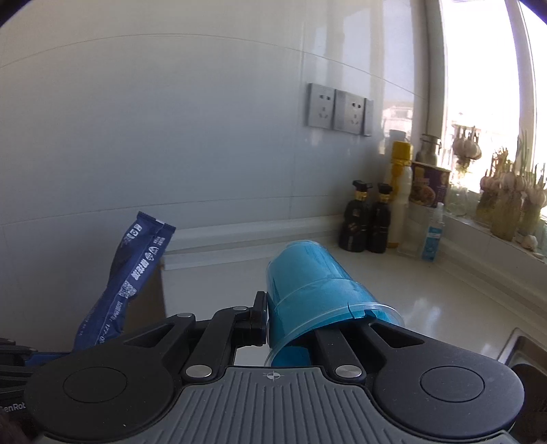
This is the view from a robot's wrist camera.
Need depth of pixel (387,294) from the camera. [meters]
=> about 0.39 m
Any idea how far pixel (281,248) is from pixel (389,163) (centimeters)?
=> about 32 cm
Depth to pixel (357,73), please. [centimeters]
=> about 46 cm
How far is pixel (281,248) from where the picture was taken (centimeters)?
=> about 52 cm
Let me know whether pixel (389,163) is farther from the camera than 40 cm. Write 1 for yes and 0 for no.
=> 1
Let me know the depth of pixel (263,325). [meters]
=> about 0.09 m
